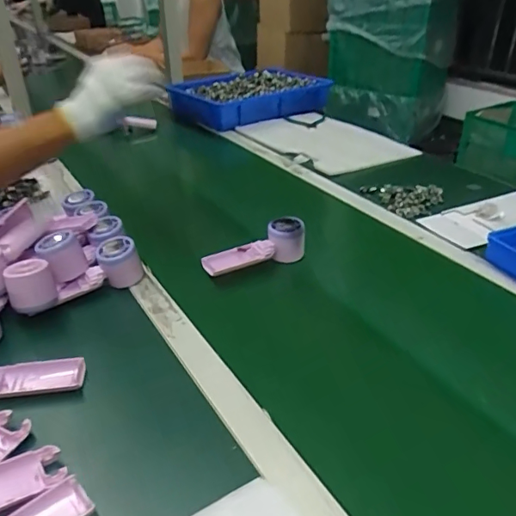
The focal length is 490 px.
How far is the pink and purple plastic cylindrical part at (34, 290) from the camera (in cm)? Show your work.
Opposite edges: (22, 260), (39, 312)
Physical size ~ 7.2 cm
Size in the image = sqrt((39 - 22)**2 + (312 - 260)**2) = 55 px
Depth = focal length * physical size / size in the image = 490 * 7.2 / 55 = 64.1 cm
